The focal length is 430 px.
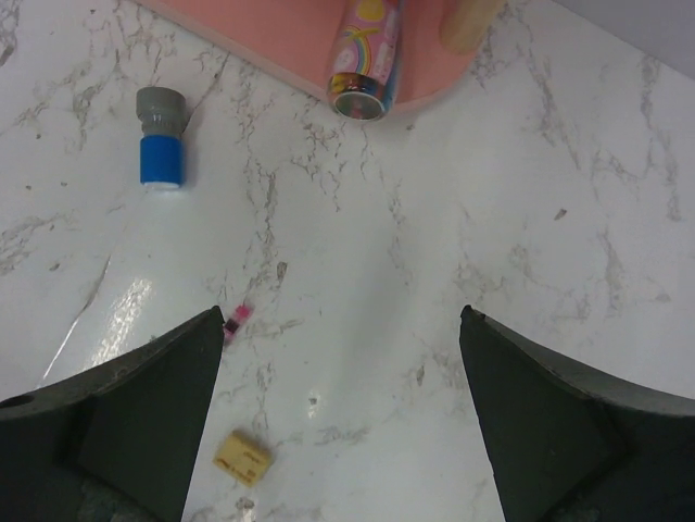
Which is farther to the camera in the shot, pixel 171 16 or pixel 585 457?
pixel 171 16

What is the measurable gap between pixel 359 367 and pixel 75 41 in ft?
1.044

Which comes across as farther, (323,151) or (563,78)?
(563,78)

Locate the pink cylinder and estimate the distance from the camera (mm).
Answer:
(364, 61), 258 mm

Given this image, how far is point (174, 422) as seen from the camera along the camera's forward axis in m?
0.107

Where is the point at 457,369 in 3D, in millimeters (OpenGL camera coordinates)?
(85, -81, -319)

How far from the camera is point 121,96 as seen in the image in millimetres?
310

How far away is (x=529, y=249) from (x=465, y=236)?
0.179 feet

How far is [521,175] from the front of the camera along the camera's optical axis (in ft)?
1.133

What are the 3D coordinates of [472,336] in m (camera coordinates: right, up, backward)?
(0.040, -0.024, -0.134)

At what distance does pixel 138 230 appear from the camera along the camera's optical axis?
0.301m

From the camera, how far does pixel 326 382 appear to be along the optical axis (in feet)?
1.001

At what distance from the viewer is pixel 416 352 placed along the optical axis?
31.6 cm

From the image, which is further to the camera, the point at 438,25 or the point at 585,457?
the point at 438,25

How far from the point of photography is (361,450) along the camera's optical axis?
0.303 m

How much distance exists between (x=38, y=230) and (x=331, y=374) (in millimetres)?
229

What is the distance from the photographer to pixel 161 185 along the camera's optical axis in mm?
296

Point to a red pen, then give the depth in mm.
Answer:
(237,317), 297 mm

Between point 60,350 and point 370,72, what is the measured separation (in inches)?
10.78
